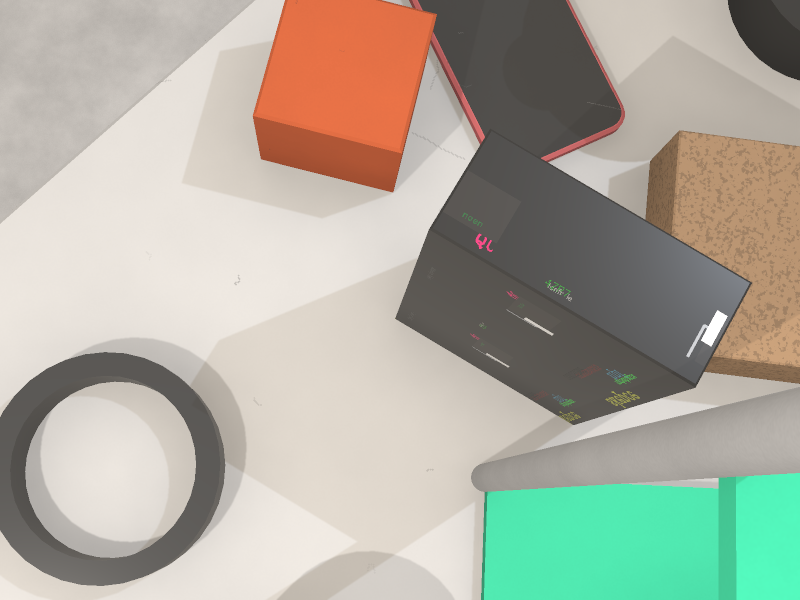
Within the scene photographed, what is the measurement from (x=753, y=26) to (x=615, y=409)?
8.51 inches

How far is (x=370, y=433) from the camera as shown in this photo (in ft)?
1.658

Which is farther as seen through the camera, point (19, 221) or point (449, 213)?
point (19, 221)

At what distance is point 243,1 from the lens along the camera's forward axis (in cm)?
141.1

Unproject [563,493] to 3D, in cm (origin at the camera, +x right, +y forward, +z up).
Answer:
(7.1, 49.7, -8.5)

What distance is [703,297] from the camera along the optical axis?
346mm

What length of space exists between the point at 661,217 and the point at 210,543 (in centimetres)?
24.3

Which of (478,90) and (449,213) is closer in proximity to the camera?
(449,213)

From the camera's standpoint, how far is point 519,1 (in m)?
0.537

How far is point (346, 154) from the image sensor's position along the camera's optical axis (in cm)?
48.4

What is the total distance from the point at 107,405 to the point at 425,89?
20.5 cm

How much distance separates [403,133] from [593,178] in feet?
0.369

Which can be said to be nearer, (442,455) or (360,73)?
(360,73)

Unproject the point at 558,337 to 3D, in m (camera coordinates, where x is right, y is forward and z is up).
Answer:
(0.053, 0.379, -0.012)

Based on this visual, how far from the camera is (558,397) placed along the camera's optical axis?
18.57 inches

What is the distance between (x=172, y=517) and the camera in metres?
0.493

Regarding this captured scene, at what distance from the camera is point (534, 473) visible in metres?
0.353
